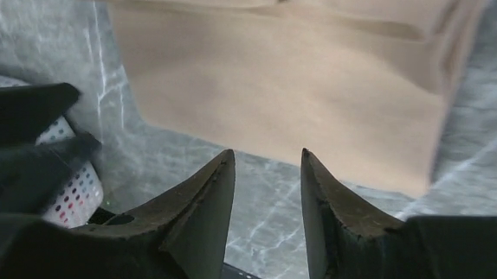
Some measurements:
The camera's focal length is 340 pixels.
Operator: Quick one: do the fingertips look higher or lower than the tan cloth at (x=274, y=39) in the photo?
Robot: Lower.
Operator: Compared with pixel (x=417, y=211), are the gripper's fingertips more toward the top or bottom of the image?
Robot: Top.
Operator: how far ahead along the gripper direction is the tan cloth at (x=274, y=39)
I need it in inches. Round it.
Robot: 3 inches.
